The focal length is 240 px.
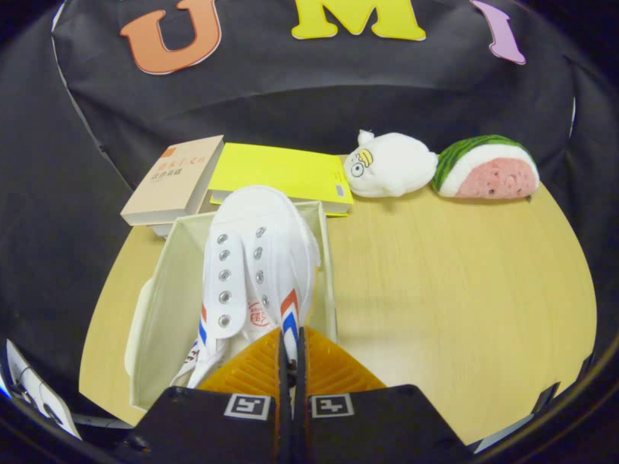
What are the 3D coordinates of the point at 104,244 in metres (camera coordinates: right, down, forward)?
(-0.735, 0.056, 0.649)

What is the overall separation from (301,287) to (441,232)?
38.2cm

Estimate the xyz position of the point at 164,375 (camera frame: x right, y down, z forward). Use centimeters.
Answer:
(-15.1, 17.8, 17.9)

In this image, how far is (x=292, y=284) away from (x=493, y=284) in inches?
15.73

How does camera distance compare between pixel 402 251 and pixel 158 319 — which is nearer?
pixel 158 319

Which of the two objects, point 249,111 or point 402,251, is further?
point 249,111

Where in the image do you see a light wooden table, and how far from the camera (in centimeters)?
(453, 299), 33.3 centimeters

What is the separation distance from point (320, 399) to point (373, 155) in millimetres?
447

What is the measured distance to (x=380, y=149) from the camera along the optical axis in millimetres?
424

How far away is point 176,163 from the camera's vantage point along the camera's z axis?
1.492ft

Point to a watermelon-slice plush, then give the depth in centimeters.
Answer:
(487, 169), 38.1 centimeters

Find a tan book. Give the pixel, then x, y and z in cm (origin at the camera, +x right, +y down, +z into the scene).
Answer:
[173, 182], at (-25.8, -11.0, 40.4)

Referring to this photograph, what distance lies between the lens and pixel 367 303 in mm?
350

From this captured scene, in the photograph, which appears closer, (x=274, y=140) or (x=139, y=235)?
(x=139, y=235)

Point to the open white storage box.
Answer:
(165, 291)

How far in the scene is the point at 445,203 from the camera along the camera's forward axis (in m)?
0.472

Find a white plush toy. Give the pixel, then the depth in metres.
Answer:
(389, 164), 0.418 metres

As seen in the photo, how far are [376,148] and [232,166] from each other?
27.7cm

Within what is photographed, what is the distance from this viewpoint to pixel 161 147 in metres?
0.623

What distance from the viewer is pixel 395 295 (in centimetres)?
35.4

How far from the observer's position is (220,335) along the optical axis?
0.412ft

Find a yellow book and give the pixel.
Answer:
(282, 170)

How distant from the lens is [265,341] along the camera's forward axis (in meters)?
0.119
